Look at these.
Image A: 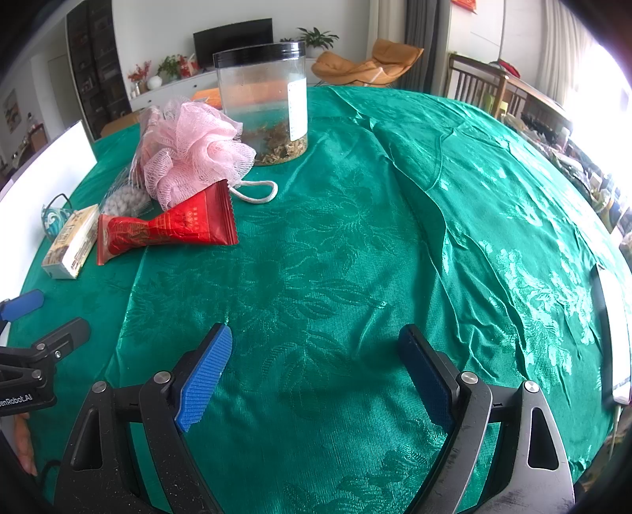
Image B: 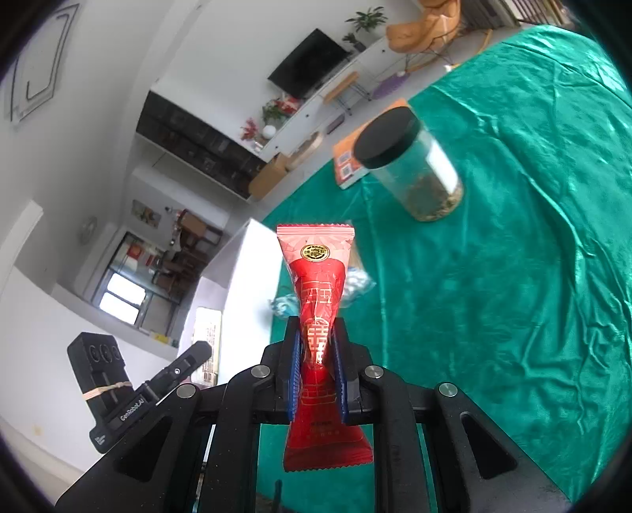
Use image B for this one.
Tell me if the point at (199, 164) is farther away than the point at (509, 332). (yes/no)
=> Yes
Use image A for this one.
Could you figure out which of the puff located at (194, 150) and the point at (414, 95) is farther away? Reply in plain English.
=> Comparing the puff located at (194, 150) with the point at (414, 95), the object at greater depth is the point at (414, 95).
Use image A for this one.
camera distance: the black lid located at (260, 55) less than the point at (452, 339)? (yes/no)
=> No
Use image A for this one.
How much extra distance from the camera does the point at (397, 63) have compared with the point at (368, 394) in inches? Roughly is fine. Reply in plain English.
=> The range offset of the point at (397, 63) beyond the point at (368, 394) is 53 in.
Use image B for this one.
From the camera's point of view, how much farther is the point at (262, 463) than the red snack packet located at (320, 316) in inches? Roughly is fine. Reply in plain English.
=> Taking the red snack packet located at (320, 316) as the reference, the point at (262, 463) is farther away by 6 in.
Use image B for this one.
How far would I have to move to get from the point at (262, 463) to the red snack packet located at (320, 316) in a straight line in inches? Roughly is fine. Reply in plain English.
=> The actual distance between the point at (262, 463) and the red snack packet located at (320, 316) is close to 13 in.
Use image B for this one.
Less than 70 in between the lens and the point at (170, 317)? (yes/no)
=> No
